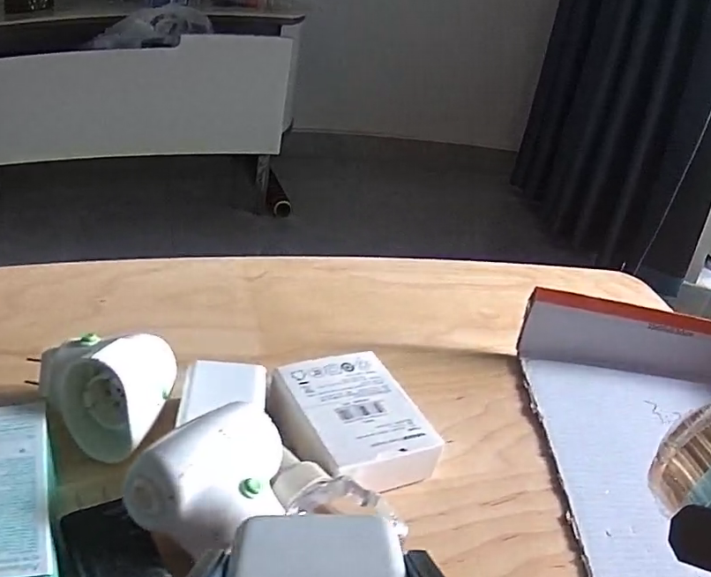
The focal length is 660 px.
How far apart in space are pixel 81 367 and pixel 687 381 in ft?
1.281

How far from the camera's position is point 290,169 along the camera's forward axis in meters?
1.608

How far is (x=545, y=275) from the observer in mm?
531

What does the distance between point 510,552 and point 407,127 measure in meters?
1.557

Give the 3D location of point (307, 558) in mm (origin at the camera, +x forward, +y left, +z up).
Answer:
(127, 10, -55)

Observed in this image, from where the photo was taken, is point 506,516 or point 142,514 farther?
point 506,516

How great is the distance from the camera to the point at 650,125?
125.7 cm

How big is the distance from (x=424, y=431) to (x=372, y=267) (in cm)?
20.2

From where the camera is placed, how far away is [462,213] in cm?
155.9

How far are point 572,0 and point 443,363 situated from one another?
1.412 m

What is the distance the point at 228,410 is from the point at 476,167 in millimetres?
1630

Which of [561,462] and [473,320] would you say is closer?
[561,462]

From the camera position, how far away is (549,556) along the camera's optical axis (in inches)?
11.10

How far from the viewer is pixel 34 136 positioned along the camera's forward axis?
3.465 feet

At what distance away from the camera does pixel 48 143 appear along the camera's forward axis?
1.072 meters

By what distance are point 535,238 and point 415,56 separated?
0.553m

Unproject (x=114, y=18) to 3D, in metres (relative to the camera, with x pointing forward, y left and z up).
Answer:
(1.086, 0.424, 0.511)

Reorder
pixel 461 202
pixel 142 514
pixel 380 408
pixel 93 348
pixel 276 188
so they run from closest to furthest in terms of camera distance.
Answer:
pixel 142 514, pixel 93 348, pixel 380 408, pixel 276 188, pixel 461 202

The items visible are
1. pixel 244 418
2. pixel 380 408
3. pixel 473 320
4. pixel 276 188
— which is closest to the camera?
pixel 244 418

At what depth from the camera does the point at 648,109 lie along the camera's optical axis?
125.5cm

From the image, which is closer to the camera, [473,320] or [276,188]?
[473,320]

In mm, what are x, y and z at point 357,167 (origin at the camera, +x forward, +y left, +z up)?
(1685, -7, 313)

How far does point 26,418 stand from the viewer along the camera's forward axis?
0.263 meters
